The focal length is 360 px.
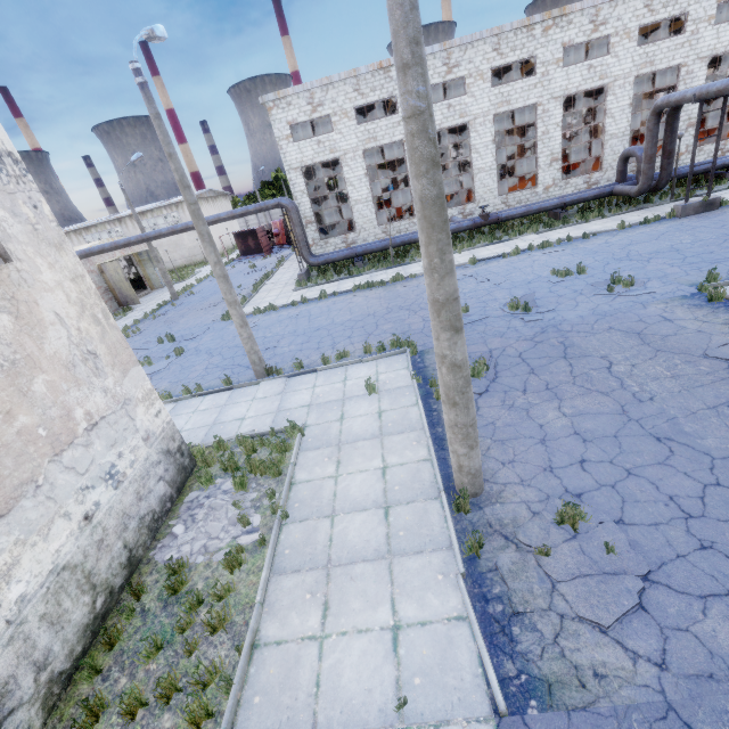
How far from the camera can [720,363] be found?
7922 millimetres

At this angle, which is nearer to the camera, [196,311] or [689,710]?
[689,710]

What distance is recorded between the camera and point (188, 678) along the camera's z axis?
16.0 feet

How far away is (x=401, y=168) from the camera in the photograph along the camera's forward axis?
138 feet

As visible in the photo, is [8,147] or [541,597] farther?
[8,147]

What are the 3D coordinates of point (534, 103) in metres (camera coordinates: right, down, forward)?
(11.27, -17.30, 24.12)

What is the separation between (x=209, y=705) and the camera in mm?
4375

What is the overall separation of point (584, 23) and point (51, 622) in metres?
34.8

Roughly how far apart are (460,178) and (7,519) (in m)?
67.1

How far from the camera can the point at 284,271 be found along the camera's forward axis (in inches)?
1188

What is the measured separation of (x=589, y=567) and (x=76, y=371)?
28.1ft

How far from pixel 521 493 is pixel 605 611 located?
77.9 inches

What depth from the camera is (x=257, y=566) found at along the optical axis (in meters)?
6.15

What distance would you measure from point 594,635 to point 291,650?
12.4 feet

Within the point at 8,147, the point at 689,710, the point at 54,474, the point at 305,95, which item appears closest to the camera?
the point at 689,710

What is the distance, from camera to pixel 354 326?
1513 centimetres

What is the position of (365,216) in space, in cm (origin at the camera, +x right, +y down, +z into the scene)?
(4, -1105, 2730)

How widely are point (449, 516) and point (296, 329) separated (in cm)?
1210

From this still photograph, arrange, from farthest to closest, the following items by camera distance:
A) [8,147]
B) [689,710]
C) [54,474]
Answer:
[8,147] > [54,474] > [689,710]

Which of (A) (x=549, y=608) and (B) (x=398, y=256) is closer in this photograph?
(A) (x=549, y=608)

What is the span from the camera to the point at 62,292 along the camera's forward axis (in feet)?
20.8

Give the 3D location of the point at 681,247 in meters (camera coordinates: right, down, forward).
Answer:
(12.53, -4.61, 14.40)

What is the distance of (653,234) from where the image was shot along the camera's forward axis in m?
16.7
